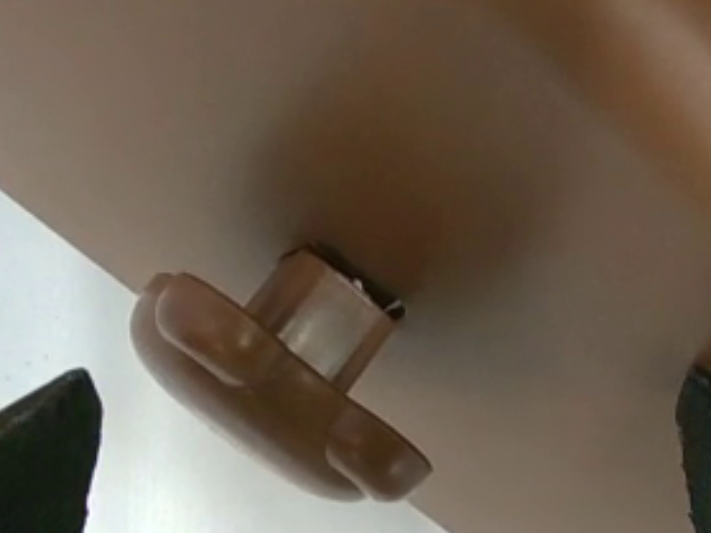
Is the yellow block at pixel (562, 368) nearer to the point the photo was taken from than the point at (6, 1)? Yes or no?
I'd need a view that shows the yellow block, and this one doesn't.

Note to self: check how much farther the point at (77, 332) is from the camera than the point at (179, 167). Reply in plain English.
Approximately 0.164 m.

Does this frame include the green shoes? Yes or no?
no

